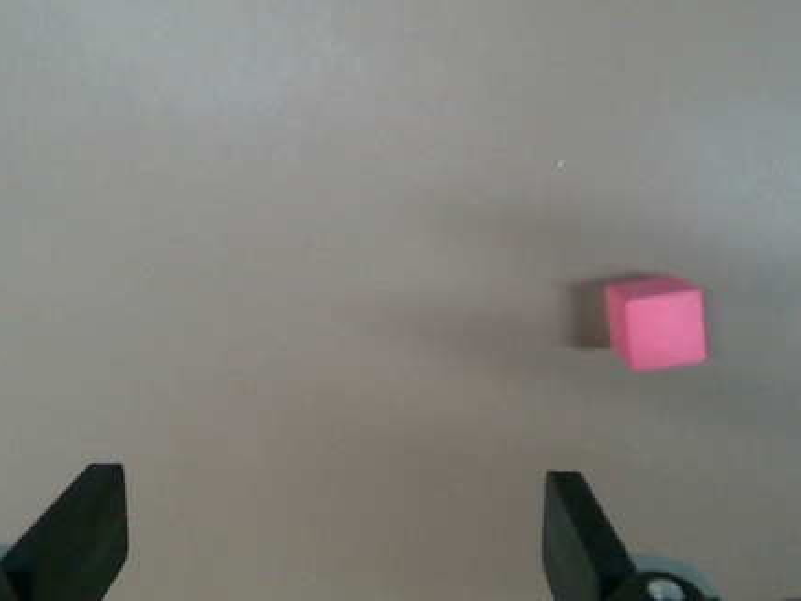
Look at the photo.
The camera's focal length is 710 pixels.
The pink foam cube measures 7.3 centimeters across.
